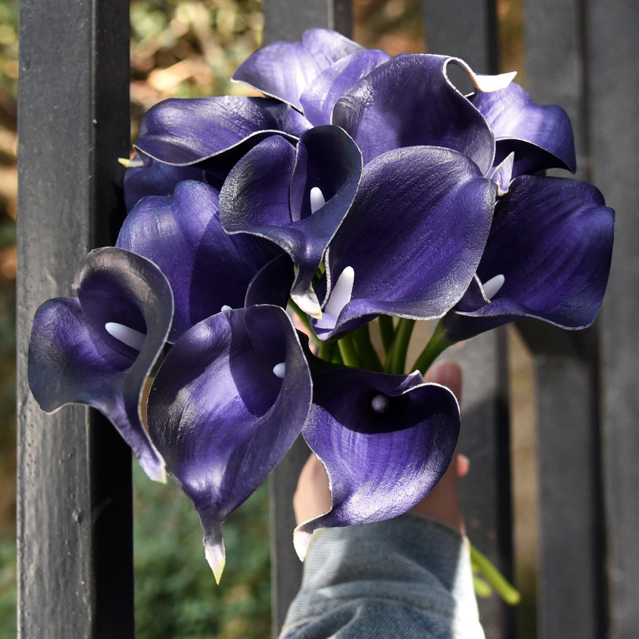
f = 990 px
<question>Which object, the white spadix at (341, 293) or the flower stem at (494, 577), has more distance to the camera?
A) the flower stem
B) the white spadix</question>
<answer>A)</answer>
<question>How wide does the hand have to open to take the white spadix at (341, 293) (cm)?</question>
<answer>0.8 cm</answer>
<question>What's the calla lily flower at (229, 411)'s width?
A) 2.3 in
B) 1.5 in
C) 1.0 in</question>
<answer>A)</answer>
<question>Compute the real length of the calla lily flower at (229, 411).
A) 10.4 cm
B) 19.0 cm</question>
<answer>A)</answer>
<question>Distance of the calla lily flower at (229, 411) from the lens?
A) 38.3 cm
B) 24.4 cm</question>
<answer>A)</answer>
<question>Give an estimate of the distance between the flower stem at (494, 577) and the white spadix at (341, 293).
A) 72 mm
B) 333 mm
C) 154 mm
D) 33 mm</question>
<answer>B)</answer>
